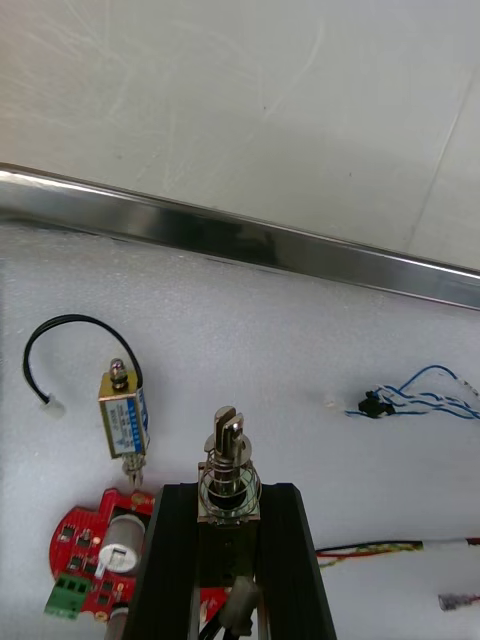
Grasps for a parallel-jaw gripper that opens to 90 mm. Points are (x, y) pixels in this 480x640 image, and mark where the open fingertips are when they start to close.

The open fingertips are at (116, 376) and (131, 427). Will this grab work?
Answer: No

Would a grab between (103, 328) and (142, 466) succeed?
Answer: Yes

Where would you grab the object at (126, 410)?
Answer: [[79, 405], [174, 397]]

